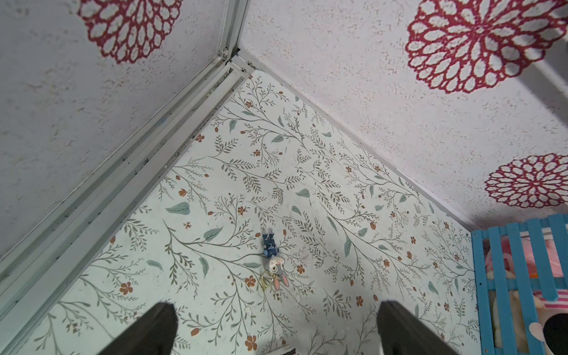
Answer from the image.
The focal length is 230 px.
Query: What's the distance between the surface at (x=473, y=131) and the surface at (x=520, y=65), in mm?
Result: 133 mm.
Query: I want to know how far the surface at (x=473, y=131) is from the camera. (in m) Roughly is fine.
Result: 0.49 m.
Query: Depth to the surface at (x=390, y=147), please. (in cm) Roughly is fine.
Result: 60 cm.
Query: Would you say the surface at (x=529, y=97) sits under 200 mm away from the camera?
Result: No.
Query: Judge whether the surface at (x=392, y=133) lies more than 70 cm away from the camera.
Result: No.
